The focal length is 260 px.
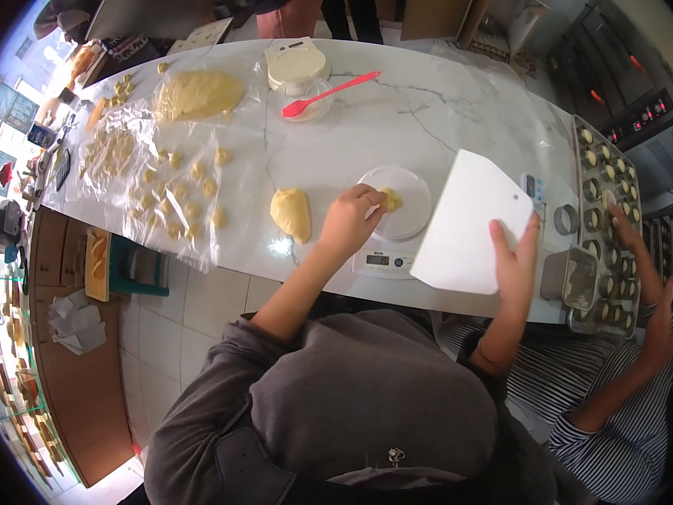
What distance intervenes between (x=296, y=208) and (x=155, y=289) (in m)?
1.265

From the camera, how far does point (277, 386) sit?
0.180m

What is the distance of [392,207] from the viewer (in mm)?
400

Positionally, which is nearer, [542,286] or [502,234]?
[502,234]

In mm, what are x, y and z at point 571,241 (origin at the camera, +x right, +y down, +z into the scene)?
(545, -21, 415)

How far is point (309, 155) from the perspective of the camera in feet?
1.518

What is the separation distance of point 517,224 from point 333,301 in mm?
315

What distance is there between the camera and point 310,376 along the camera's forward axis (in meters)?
0.186

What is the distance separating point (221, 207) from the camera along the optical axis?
450 millimetres

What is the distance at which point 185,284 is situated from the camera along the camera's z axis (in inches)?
49.40

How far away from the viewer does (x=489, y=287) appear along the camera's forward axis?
28.3cm

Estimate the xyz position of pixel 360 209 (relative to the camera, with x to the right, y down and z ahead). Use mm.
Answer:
(31, -56, 333)

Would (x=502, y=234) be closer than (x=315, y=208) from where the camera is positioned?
Yes

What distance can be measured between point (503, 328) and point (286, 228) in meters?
0.364

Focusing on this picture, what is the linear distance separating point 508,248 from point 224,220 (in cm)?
45.8

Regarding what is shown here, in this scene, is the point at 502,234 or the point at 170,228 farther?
the point at 170,228

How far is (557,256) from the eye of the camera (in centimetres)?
36.0

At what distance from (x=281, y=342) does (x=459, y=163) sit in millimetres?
329

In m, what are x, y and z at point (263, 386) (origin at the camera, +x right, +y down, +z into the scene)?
(-0.061, 0.109, 0.186)

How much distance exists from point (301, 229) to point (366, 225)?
0.424 feet

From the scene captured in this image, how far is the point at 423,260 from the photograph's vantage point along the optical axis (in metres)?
0.338
